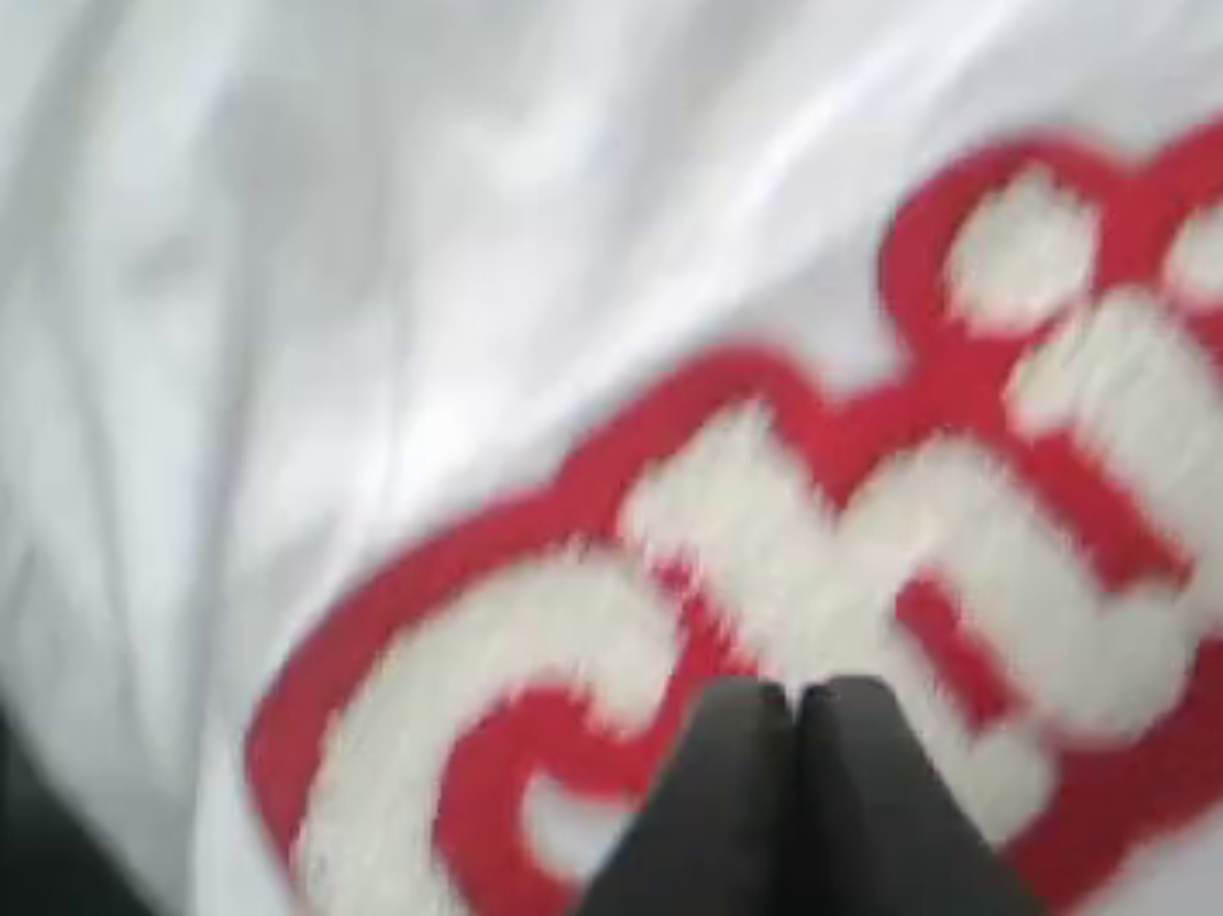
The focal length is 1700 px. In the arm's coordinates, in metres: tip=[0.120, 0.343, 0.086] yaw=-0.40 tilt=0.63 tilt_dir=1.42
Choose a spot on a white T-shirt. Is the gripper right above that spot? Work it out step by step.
White T-shirt: at (1097, 160)
Going straight down, the gripper lands at: (914, 807)
Error right in the picture ≈ 0.025 m
Error up in the picture ≈ 0.084 m
Picture right, in the arm's axes = (cos(yaw), sin(yaw)) = (cos(-0.40), sin(-0.40)) = (0.921, -0.389)
Picture up, in the arm's axes = (-sin(yaw), cos(yaw)) = (0.389, 0.921)
Move = error right * picture right + error up * picture up = 0.025 * (0.921, -0.389) + 0.084 * (0.389, 0.921) = (0.056, 0.068) m
New position = tip + move = (0.120, 0.343) + (0.056, 0.068) = (0.176, 0.411) m
Distance to move = sqrt(0.056^2 + 0.068^2) = 0.088 m
Lined up (within 0.02 m)? 0.088 >= 0.02, so no
